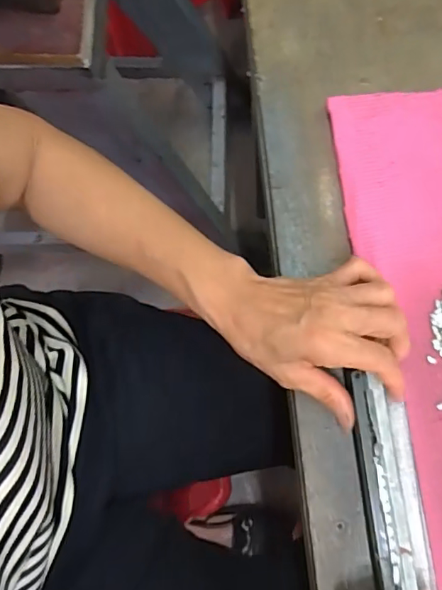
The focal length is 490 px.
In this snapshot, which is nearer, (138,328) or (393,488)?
(393,488)

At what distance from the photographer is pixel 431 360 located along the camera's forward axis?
0.357 m

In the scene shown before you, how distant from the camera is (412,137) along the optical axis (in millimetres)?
377

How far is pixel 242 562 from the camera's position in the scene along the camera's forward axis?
0.541 m

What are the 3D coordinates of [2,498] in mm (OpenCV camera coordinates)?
(-122, 113, 328)

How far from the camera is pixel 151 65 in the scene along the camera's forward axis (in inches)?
39.47

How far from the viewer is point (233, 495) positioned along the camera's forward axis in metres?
1.036

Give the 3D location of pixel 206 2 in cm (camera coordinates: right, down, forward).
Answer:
(-3.2, -70.0, 109.2)

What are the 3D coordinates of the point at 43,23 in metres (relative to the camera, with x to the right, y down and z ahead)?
(-0.170, -0.268, 0.473)

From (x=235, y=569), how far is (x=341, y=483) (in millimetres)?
223

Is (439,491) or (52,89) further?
(52,89)

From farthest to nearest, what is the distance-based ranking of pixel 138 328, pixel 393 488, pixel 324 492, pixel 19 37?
pixel 138 328 → pixel 19 37 → pixel 324 492 → pixel 393 488

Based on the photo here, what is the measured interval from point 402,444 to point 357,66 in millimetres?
310

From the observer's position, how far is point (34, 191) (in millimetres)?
375

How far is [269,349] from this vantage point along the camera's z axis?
13.37 inches

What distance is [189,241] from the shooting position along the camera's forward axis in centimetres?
37.0

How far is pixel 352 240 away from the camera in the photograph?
382mm

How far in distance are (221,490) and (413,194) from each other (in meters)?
0.807

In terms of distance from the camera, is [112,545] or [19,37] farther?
[112,545]

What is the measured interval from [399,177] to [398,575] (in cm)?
27.8

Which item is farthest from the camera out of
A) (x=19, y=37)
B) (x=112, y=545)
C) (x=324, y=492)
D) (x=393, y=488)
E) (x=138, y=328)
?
(x=138, y=328)

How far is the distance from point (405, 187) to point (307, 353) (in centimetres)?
16.4

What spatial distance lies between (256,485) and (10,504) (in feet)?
2.610
